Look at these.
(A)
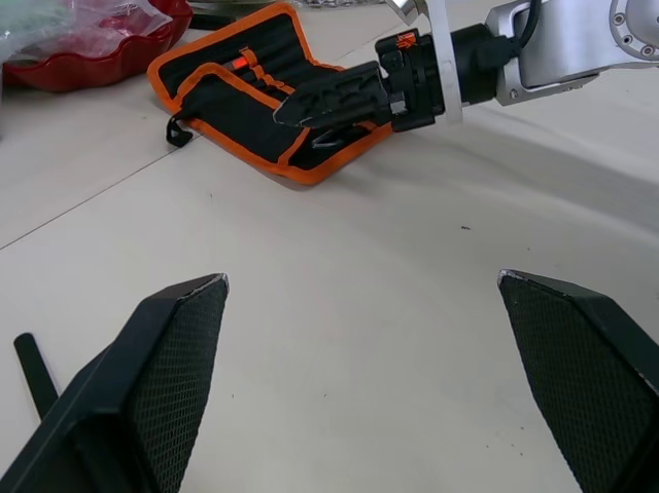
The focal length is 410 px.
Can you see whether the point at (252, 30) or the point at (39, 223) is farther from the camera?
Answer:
The point at (252, 30) is further.
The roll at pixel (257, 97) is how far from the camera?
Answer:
Close to 14.3 inches.
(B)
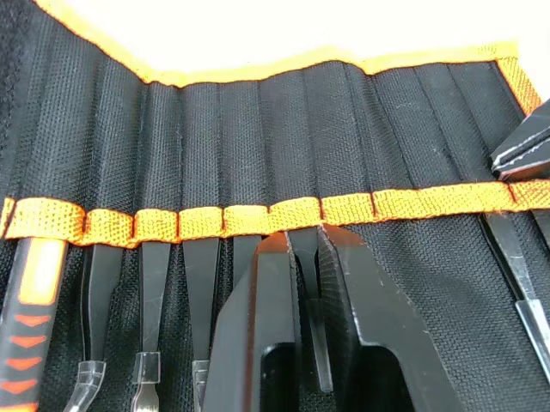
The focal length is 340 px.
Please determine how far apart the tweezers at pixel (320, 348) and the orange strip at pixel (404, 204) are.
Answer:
approx 2.0 inches
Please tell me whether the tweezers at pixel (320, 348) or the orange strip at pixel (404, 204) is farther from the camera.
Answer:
Farther: the orange strip
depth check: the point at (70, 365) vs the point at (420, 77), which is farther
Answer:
the point at (420, 77)
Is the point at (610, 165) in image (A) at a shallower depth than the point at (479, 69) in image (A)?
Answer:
No.
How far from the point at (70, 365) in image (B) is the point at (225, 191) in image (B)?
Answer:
Approximately 2.5 inches.
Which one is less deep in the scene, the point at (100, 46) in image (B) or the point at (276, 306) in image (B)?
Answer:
The point at (276, 306) in image (B), I think.
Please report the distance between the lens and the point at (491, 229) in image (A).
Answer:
Maybe 10.8 inches.
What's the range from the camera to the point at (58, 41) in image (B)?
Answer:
4.4 inches.
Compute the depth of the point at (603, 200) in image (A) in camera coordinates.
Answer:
About 11.5 inches.
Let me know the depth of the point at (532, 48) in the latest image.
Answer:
5.4 inches.
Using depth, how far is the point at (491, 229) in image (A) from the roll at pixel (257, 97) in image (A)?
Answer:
Roughly 9.1 inches.
